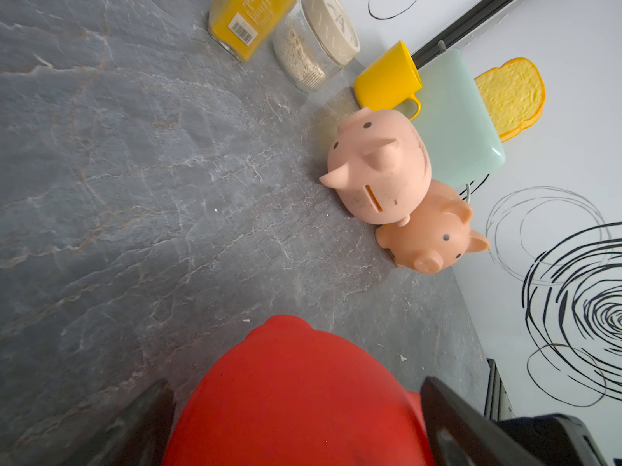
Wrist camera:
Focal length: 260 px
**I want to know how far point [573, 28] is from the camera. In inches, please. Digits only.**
22.1

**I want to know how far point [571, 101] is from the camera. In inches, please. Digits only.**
22.3

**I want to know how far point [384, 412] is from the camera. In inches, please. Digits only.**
3.3

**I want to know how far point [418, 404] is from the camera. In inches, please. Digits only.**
3.8

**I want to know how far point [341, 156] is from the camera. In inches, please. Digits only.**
10.6

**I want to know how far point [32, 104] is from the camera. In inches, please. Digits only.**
4.5

